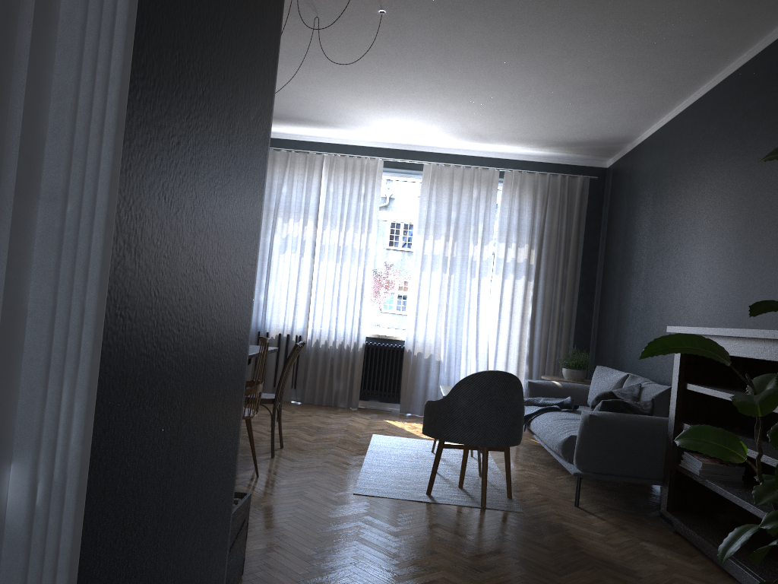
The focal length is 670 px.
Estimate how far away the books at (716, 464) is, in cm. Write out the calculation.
Opposite edges: (681, 458), (743, 472)
True size ≈ 35.1 cm
Size in pixels = √((743 - 681)² + (472 - 458)²) = 64 px
Distance = focal length × true size / size in pixels = 670 × 35.1 / 64 = 367.5 cm
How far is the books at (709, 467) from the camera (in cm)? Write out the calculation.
Opposite edges: (681, 464), (744, 471)
True size ≈ 35.1 cm
Size in pixels = √((744 - 681)² + (471 - 464)²) = 63 px
Distance = focal length × true size / size in pixels = 670 × 35.1 / 63 = 373.3 cm
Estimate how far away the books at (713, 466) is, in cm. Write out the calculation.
Opposite edges: (681, 459), (743, 471)
True size ≈ 34.9 cm
Size in pixels = √((743 - 681)² + (471 - 459)²) = 63 px
Distance = focal length × true size / size in pixels = 670 × 34.9 / 63 = 371.2 cm
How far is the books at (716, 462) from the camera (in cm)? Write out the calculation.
Opposite edges: (682, 456), (743, 471)
True size ≈ 34.9 cm
Size in pixels = √((743 - 682)² + (471 - 456)²) = 63 px
Distance = focal length × true size / size in pixels = 670 × 34.9 / 63 = 371.2 cm
